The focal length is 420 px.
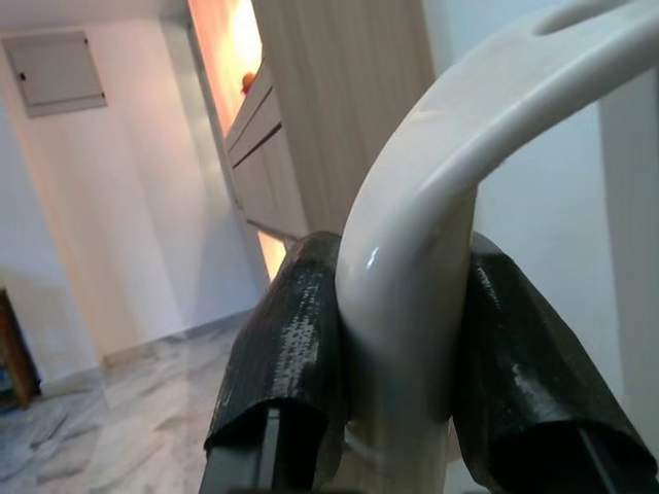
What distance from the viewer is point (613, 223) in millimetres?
775

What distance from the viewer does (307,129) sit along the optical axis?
1000 mm

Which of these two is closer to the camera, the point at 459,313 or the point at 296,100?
the point at 459,313

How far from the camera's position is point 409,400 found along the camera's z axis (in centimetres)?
6.8

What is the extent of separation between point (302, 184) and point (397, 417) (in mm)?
933

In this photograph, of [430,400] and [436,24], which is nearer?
[430,400]

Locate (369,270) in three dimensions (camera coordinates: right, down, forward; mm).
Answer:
(6, 4, 60)

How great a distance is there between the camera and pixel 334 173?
1.001 metres

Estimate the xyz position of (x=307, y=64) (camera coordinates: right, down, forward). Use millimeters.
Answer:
(-53, -417, 983)

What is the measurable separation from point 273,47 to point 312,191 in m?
0.345

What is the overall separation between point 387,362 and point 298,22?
104.4cm

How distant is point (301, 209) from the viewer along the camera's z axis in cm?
102.6

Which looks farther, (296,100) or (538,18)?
(296,100)

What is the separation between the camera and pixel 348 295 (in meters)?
0.065

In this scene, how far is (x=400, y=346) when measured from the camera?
0.063m

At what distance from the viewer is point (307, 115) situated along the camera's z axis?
99.7cm

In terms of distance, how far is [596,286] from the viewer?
0.822 meters

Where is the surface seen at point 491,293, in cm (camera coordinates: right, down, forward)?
(2.6, 0.8, 6.7)

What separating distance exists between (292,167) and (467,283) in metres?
0.964
